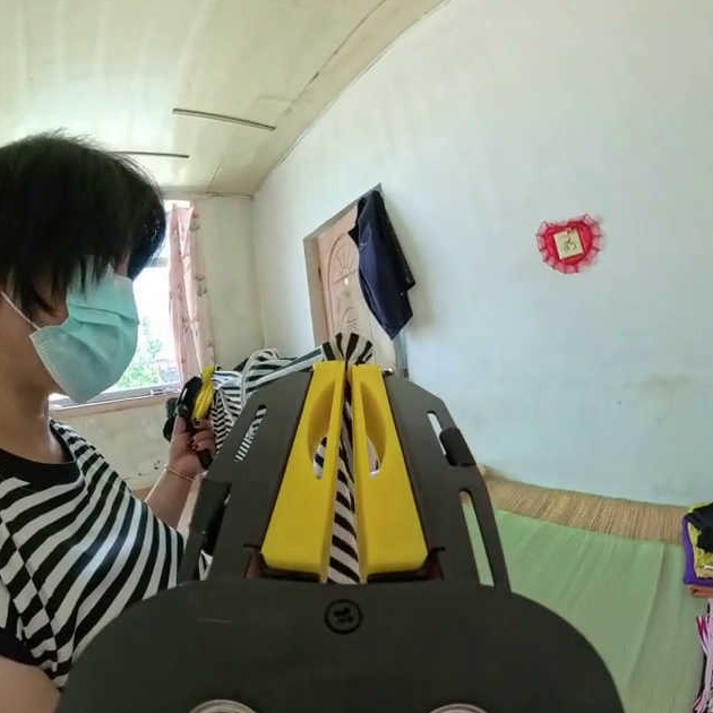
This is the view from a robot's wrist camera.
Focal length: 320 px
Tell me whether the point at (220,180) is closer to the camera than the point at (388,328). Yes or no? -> no
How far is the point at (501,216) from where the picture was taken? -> ~1.50 m
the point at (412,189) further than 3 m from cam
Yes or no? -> no
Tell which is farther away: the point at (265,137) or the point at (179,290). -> the point at (179,290)
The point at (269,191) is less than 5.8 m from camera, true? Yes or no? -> yes
